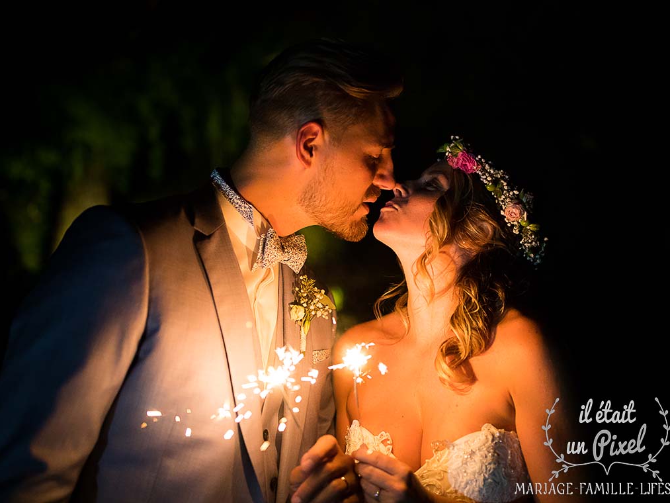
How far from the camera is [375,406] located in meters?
3.23

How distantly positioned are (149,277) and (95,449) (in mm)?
790

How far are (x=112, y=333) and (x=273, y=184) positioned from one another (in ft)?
3.49

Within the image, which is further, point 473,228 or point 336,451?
point 473,228

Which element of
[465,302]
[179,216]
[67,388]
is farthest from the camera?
[465,302]

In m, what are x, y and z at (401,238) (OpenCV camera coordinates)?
(0.39, -0.08, 3.26)

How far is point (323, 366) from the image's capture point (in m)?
3.14

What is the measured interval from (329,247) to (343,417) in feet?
4.79

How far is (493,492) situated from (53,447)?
1.95m

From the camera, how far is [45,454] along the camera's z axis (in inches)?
83.7

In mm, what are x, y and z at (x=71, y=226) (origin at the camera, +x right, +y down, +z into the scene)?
(-1129, -109, 2404)

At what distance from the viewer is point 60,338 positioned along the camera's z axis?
2187mm

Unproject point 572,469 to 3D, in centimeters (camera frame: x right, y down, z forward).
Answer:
(111, 102, 262)

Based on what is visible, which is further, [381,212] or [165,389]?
[381,212]

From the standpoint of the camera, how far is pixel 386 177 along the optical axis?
315 centimetres

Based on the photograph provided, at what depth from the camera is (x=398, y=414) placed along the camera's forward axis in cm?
314

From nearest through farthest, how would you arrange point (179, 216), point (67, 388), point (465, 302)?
point (67, 388), point (179, 216), point (465, 302)

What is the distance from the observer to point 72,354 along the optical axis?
218 cm

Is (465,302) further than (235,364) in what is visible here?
Yes

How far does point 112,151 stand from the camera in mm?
3906

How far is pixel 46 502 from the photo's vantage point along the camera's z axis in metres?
2.17

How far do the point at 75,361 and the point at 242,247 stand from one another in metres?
0.95

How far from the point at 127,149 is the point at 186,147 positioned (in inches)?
16.1
